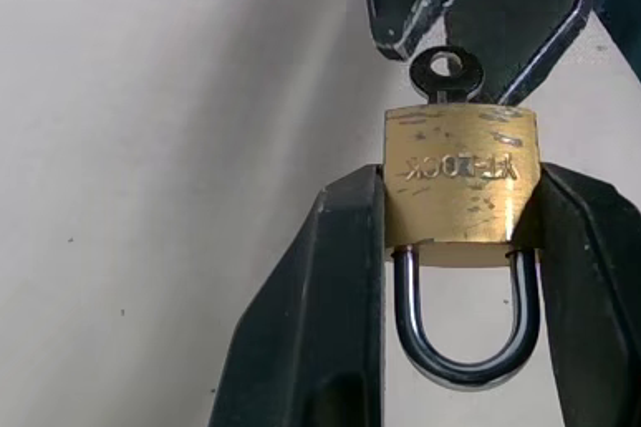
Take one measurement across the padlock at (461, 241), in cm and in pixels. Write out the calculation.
Real size ≈ 4.9 cm
Edges: (461, 50), (461, 388)
Size in pixels = 388 - 50 = 338 px
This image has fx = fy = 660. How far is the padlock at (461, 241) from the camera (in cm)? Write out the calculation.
Depth = focal length * real size / size in pixels = 660 * 4.9 / 338 = 9.6 cm
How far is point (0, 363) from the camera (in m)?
0.140
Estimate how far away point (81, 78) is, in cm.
18.7
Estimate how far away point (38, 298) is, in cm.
14.9
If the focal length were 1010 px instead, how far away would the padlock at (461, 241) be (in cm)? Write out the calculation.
Depth = focal length * real size / size in pixels = 1010 * 4.9 / 338 = 14.6 cm
